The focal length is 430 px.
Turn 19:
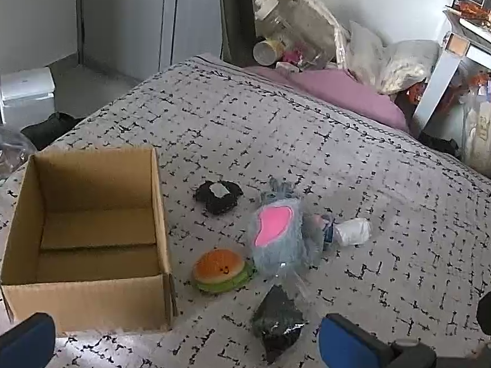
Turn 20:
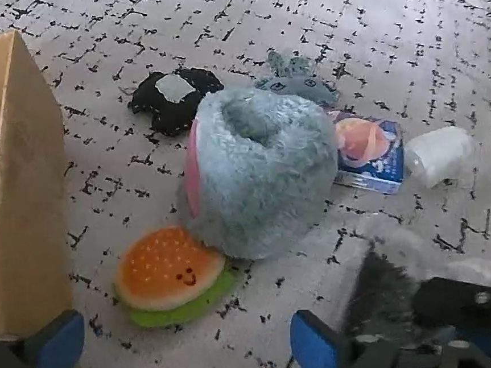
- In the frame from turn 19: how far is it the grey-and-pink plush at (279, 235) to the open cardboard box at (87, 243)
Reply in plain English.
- 224 millimetres or so.
